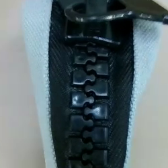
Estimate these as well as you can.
The z-distance from the camera to point (89,101) is eight centimetres.
The z-distance from the camera to the black zipper @ (89,133) is eight centimetres.
The z-distance from the camera to point (99,164) is eight centimetres.
The z-distance from the camera to point (100,71) is eight centimetres.
The z-distance from the camera to point (9,156) is twenty-three centimetres.
The z-distance from the camera to point (63,113) is eight centimetres.
